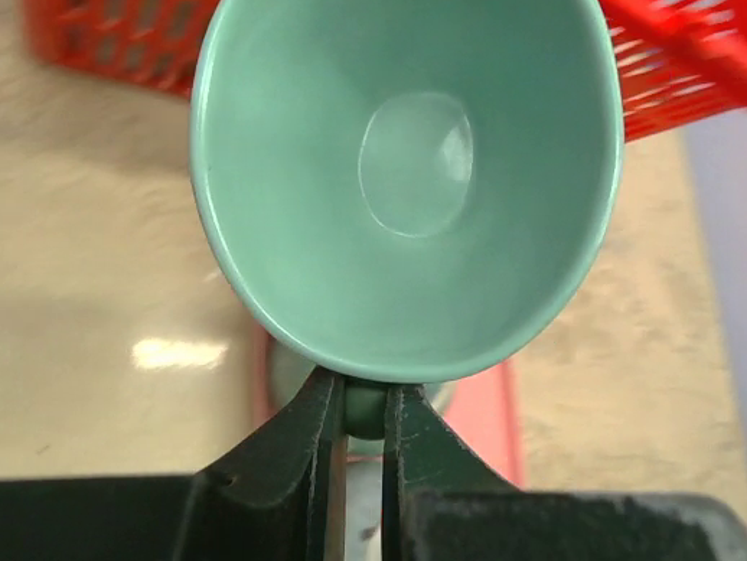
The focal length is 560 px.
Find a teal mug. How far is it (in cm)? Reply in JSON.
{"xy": [407, 129], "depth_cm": 15.4}
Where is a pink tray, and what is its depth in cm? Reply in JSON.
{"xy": [480, 416], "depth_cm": 44.5}
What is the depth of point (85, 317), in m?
0.298
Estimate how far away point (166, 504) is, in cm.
3.7
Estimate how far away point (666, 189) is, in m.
0.736
